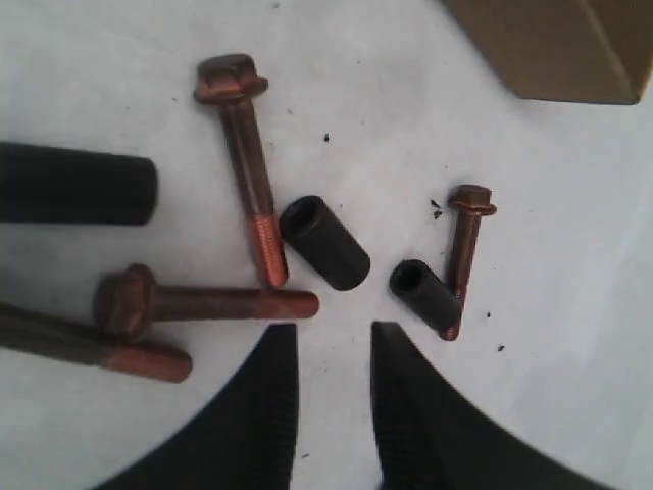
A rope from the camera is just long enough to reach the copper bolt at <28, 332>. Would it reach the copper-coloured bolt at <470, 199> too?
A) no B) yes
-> A) no
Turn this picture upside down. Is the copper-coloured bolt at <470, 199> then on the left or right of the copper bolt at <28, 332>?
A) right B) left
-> B) left
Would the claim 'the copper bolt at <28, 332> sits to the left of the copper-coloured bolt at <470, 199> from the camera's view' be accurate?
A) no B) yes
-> B) yes
